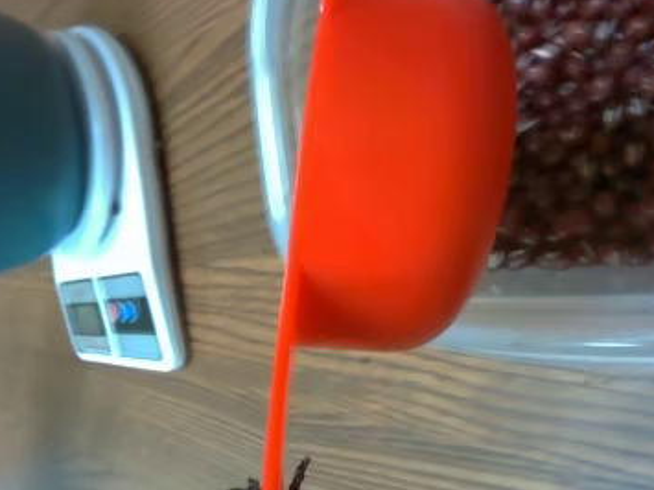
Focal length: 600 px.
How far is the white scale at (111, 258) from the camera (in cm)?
36.9
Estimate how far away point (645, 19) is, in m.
0.132
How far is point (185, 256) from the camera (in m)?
0.352
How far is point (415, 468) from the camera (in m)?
0.237
